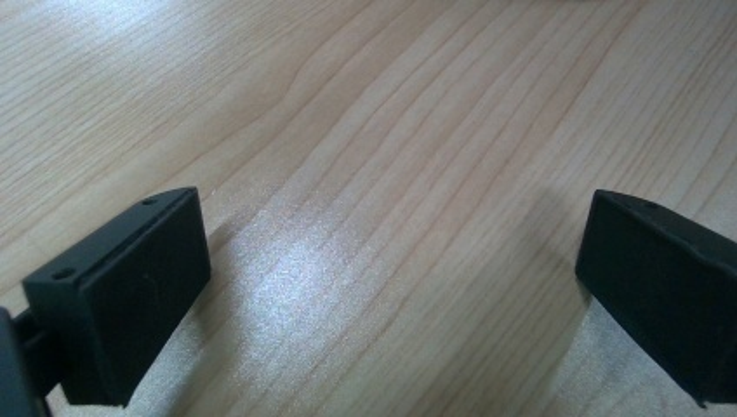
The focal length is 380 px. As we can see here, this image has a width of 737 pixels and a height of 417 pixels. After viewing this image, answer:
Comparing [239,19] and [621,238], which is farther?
[239,19]

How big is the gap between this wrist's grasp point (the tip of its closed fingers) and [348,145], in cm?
2.7

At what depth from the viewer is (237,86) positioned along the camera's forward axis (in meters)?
0.12

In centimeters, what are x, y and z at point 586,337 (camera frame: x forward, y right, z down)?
(9.4, 5.5, 3.3)

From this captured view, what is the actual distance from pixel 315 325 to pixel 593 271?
0.07 m

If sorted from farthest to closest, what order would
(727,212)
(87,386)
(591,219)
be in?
(727,212) > (591,219) > (87,386)

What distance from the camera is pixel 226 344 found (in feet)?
0.30

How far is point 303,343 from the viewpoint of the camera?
93 millimetres

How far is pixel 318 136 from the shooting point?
0.12 m

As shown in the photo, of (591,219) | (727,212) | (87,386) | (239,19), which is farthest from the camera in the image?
(239,19)

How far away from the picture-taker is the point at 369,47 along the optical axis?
130 mm

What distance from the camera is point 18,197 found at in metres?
0.11

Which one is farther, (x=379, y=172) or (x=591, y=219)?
(x=379, y=172)

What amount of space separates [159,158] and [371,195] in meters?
0.06

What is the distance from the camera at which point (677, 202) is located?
0.11m

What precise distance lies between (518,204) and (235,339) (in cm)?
8.5

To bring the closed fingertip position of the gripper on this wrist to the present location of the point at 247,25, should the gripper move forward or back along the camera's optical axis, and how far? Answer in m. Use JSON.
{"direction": "forward", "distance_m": 0.021}

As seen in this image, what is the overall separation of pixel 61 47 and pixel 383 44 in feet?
0.36

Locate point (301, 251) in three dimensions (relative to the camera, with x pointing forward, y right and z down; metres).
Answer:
(0.102, -0.018, 0.011)

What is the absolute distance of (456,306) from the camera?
0.10 meters

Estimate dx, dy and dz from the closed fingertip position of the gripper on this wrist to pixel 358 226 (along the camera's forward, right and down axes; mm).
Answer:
(-7, -13, 3)

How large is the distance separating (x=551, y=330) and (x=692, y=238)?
0.135 ft

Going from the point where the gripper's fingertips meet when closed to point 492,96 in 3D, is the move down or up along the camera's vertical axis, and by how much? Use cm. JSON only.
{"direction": "up", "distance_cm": 3.9}

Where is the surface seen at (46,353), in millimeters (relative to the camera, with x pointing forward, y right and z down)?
(54, -46, 21)

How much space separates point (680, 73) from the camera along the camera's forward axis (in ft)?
0.41

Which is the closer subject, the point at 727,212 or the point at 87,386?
the point at 87,386
